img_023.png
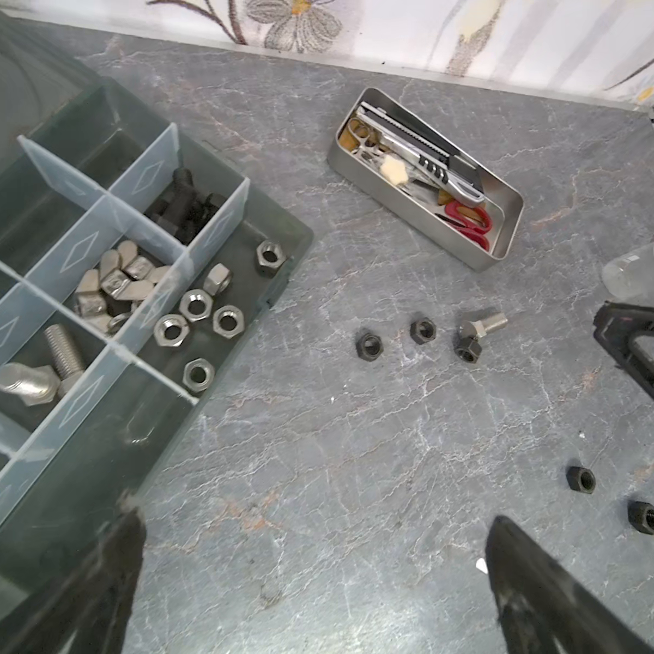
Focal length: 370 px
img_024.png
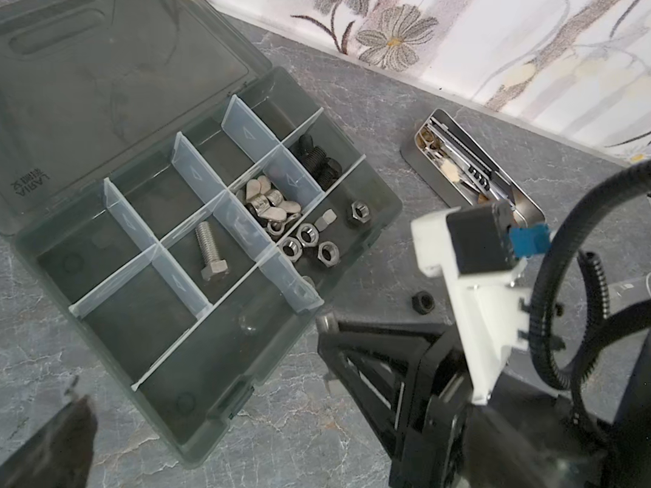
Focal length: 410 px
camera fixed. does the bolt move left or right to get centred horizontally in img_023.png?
left

